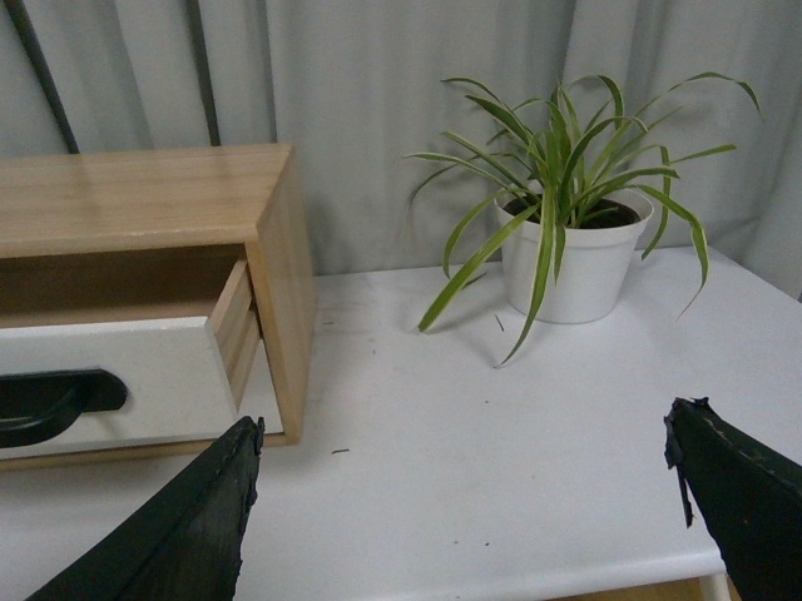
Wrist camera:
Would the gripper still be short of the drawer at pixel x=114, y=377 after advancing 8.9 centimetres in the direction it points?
Yes
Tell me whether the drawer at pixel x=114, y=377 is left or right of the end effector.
Left
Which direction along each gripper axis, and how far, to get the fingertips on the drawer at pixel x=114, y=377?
Left 16.4 centimetres, down 9.8 centimetres and forward 13.6 centimetres
